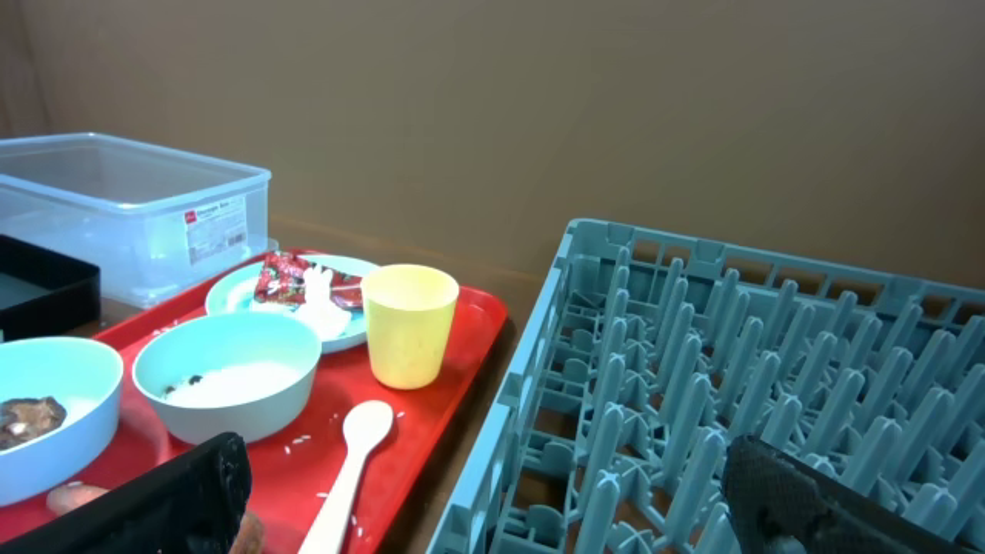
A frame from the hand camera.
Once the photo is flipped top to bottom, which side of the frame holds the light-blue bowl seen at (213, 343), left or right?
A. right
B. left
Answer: B
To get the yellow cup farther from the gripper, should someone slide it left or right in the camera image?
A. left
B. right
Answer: A
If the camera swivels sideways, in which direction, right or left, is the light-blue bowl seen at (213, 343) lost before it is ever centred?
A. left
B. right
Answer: B
